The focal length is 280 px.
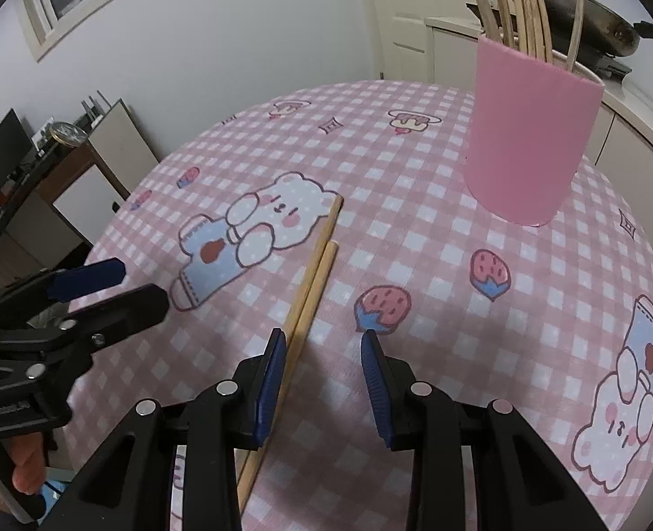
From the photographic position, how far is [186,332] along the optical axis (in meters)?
0.150

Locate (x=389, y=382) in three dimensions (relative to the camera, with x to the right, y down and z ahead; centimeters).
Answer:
(2.1, 3.8, 8.4)

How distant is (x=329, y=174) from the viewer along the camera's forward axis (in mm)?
203

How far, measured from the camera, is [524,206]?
0.452 ft

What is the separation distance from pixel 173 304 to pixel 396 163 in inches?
7.44

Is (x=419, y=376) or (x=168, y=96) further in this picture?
(x=168, y=96)

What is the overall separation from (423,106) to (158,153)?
1504 millimetres

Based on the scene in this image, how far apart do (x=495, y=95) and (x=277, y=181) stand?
0.543 ft

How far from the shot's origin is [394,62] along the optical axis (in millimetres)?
1157

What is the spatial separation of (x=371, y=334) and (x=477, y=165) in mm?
127

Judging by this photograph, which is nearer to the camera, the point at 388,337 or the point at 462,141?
the point at 388,337

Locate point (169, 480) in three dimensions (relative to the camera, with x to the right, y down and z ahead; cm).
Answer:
(-4.4, 6.1, 5.1)

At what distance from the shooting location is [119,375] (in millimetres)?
140

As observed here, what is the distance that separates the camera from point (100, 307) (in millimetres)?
78

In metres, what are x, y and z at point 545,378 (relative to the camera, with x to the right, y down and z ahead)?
(0.110, 0.056, 0.098)

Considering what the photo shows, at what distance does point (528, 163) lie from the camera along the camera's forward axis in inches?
4.52

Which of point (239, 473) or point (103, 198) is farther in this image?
point (103, 198)

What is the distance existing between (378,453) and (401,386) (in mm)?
44

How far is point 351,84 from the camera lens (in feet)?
0.992

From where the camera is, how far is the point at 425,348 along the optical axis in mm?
122

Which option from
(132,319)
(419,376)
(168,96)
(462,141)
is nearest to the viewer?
(132,319)

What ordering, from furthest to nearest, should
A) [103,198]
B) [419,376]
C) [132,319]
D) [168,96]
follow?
1. [168,96]
2. [103,198]
3. [419,376]
4. [132,319]

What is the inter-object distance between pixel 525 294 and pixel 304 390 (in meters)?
0.128
